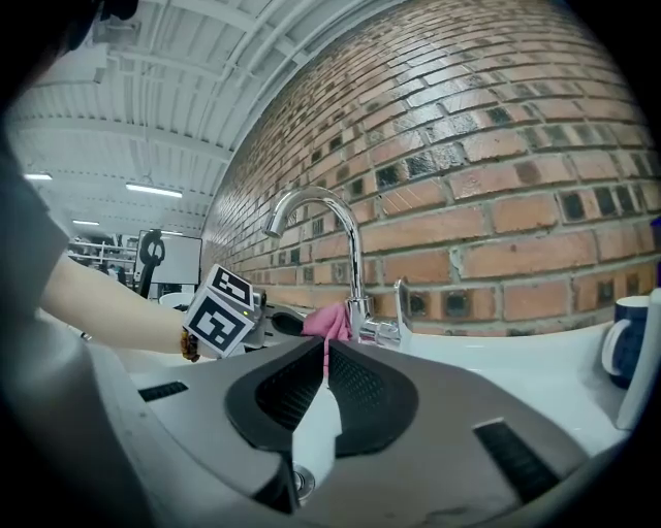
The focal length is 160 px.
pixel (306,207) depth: 44 cm
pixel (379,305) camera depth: 28 cm
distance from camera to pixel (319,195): 19 cm
